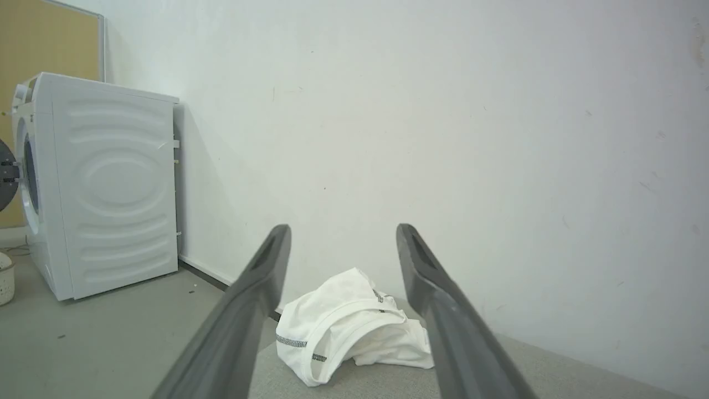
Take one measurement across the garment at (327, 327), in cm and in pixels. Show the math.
Actual size ≈ 18.9 cm
Edges: (275, 336), (406, 315)
Apparent size = sqrt((406 - 275)^2 + (336 - 315)^2) = 133 px
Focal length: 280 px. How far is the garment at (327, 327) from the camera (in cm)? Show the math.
Depth = focal length * actual size / apparent size = 280 * 18.9 / 133 = 39.8 cm
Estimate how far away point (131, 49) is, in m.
1.552
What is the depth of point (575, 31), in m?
0.512
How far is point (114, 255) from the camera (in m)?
1.177
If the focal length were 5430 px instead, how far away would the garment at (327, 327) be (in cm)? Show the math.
Depth = focal length * actual size / apparent size = 5430 * 18.9 / 133 = 771.6 cm
